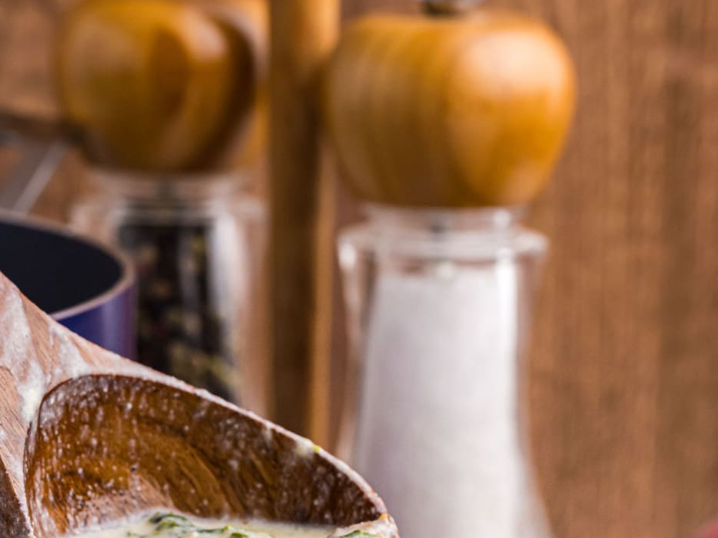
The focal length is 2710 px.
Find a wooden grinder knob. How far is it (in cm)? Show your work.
Pixel: (448, 100)
Edge pixels: (326, 113), (572, 86)
Span in pixels = sqrt((572 - 326)^2 + (113 - 86)^2) = 247 px
True span ≈ 6.2 cm
Distance from the camera = focal length * true span / span in pixels = 2710 * 6.2 / 247 = 68.0 cm
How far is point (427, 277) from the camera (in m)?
0.692
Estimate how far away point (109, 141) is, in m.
0.745
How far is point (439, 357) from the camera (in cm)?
68.8
